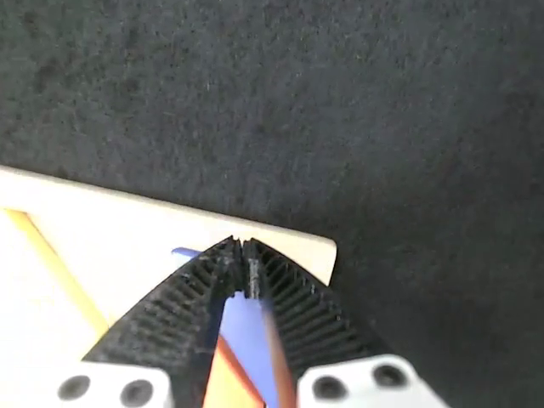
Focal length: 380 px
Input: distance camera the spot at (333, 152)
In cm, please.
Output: 13.5 cm.
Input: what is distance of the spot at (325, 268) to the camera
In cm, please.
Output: 13.7 cm.
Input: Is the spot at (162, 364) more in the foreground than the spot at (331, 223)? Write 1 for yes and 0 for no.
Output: 1
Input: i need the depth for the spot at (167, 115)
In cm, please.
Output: 13.4 cm.
